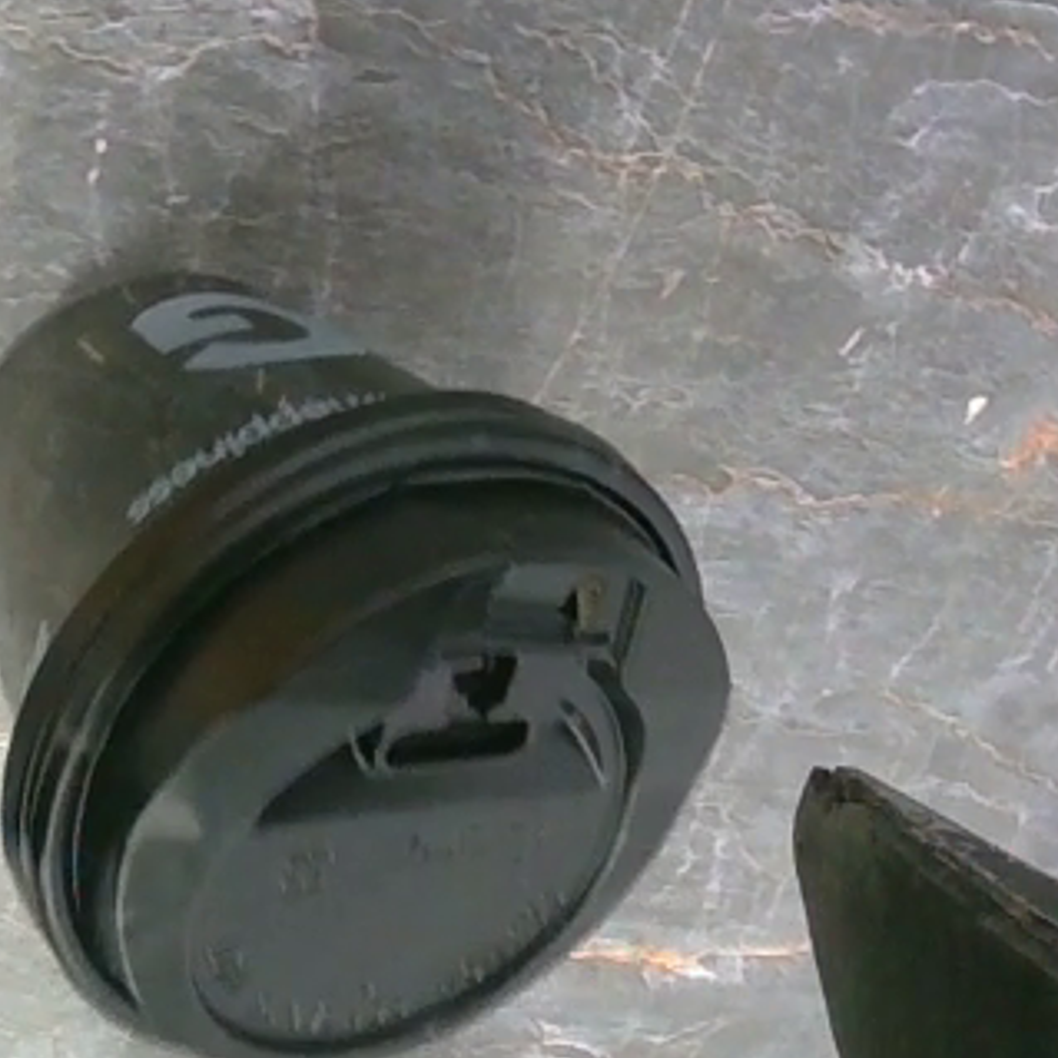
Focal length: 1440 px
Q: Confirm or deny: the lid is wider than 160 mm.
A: no
